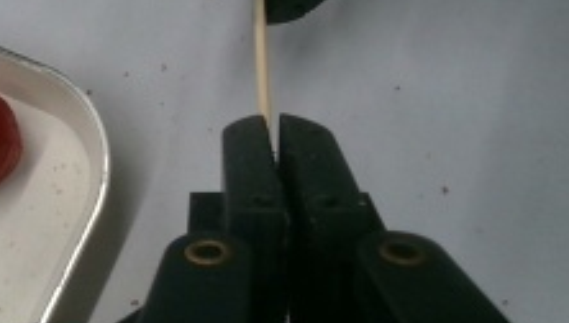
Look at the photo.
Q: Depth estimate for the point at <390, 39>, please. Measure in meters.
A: 0.167
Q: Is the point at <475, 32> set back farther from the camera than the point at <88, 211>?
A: yes
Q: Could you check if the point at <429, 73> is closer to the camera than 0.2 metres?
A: yes
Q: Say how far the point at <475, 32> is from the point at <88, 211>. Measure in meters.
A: 0.121
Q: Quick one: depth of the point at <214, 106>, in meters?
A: 0.158
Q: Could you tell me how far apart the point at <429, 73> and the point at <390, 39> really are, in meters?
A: 0.015
